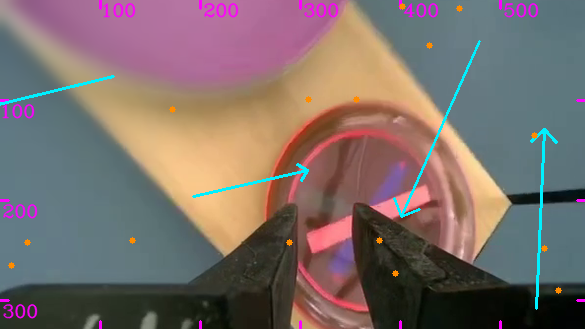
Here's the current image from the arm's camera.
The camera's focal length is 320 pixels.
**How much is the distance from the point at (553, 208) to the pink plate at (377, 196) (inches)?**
It comes to 9.9in.

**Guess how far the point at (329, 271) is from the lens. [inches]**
Around 7.8in.

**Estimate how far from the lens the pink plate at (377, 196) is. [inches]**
The depth is 8.6in.

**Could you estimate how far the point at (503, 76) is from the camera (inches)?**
Depth: 13.4in.

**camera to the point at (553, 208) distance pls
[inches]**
It's about 13.0in away.

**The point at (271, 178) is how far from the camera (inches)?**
I'd say 7.9in.

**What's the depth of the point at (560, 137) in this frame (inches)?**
Roughly 13.8in from the viewpoint.

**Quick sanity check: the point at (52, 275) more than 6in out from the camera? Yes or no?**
Yes

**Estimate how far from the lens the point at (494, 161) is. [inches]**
Roughly 12.4in from the viewpoint.

